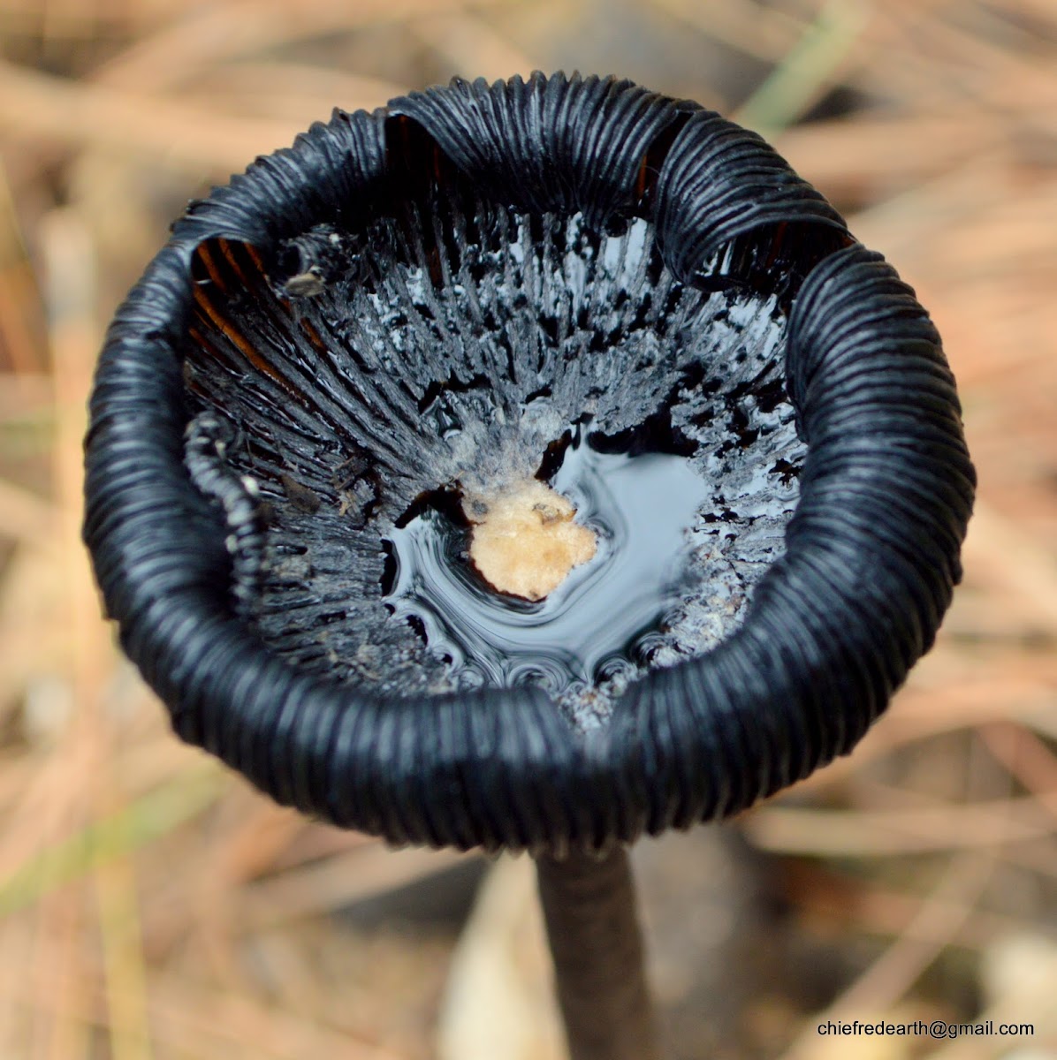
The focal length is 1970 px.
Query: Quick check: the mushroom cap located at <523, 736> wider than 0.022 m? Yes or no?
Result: yes
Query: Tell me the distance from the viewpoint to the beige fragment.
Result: It's about 0.109 m away.
